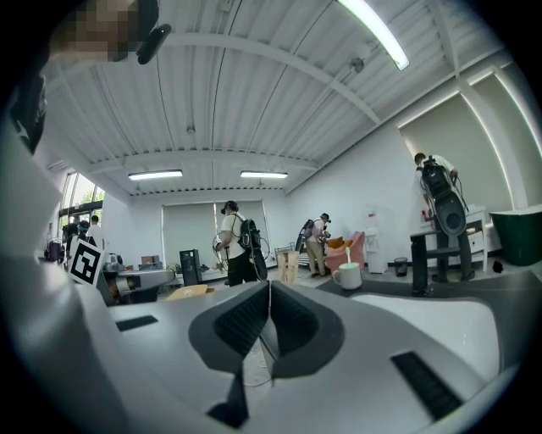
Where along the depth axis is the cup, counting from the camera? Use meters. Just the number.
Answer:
0.43
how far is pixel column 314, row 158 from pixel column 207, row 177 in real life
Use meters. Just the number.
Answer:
2.96
